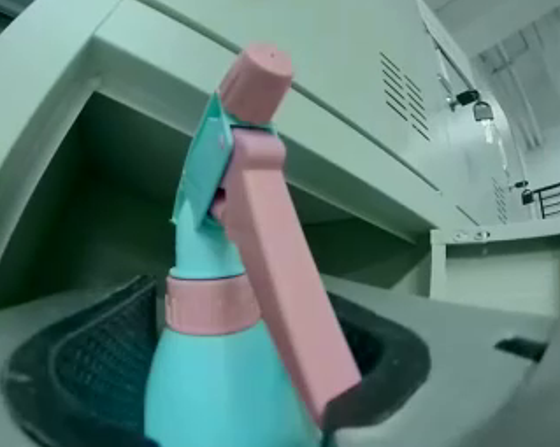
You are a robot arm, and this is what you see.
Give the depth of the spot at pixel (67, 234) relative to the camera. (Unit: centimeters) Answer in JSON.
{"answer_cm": 35.5}
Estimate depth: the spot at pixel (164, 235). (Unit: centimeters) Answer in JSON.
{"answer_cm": 45.8}
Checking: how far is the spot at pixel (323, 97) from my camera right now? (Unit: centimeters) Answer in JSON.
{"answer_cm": 13.9}
